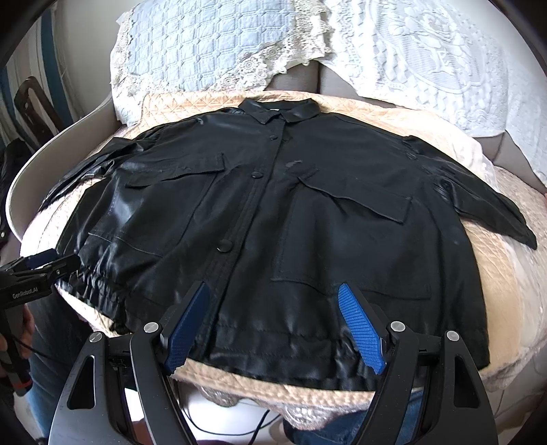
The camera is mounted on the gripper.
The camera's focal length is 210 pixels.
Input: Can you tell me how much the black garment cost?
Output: I can't tell its price from the photo.
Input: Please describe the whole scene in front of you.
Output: A black, collared garment with long sleeves is laid out flat on a cream patterned cover, with pale blue and white textile behind it. My black gripper with blue parts reaches in from the bottom of the view. Another dark mechanical part and part of a hand can be seen at the left edge.
Input: Pixel 308,57 — depth, in cm? Round it.
Output: 41 cm.
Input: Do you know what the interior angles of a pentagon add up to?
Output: 540 degrees
Input: Is pixel 139,71 nearer to the camera than the black jacket at 307,219, or the other way round?
Output: The black jacket at 307,219.
Input: Say the depth of pixel 190,341. Use cm. Round it.
Output: 8 cm.
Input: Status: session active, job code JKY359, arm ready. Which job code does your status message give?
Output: The job code is JKY359.
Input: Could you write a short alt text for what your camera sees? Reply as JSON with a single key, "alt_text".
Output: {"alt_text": "A black button-up garment spread flat on a patterned cover, with a black and blue gripper in the foreground."}
